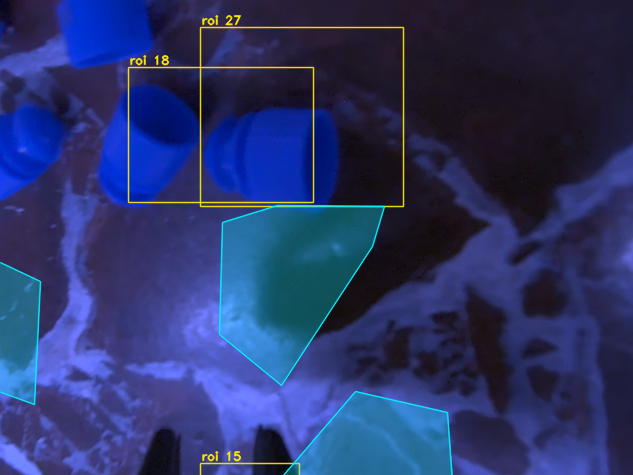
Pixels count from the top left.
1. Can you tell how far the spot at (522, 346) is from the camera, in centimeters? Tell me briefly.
Roughly 10.1cm from the viewpoint.
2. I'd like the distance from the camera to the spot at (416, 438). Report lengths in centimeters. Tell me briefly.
Maybe 11.5cm.
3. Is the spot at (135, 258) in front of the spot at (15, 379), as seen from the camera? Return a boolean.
True
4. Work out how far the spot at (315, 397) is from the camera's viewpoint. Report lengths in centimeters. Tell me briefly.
Depth: 11.8cm.
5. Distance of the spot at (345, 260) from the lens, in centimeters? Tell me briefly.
10.2cm from the camera.
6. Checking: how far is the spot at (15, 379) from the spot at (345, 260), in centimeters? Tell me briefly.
Best guess: 10.7cm.
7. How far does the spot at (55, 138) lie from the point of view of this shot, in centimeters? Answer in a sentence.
It's about 9.9cm away.
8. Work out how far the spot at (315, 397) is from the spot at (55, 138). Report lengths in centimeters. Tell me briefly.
Roughly 7.5cm in a straight line.
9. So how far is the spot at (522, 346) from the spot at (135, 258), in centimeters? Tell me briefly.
About 7.7cm, straight-line.
